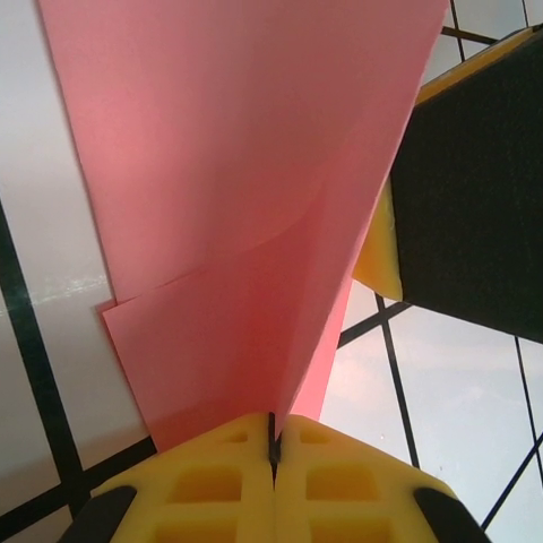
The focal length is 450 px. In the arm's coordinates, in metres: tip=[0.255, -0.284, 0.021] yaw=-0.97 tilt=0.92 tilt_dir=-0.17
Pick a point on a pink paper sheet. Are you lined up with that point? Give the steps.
Pink paper sheet: pixel (239, 125)
Going straight down, the gripper lands at: (235, 427)
Error right in the picture ≈ -0.008 m
Error up in the picture ≈ 0.068 m
Picture right, in the arm's axes = (cos(yaw), sin(yaw)) = (cos(-0.97), sin(-0.97)) = (0.565, -0.825)
Picture up, in the arm's axes = (-sin(yaw), cos(yaw)) = (0.825, 0.565)
Move = error right · picture right + error up · picture up = -0.008 · (0.565, -0.825) + 0.068 · (0.825, 0.565) = (0.052, 0.045) m
Goal = tip + move = (0.255, -0.284) + (0.052, 0.045) = (0.307, -0.239) m
Length of the move = √(0.052² + 0.045²) = 0.069 m
Lined up (within 0.02 m)? 0.069 ≥ 0.02, so no
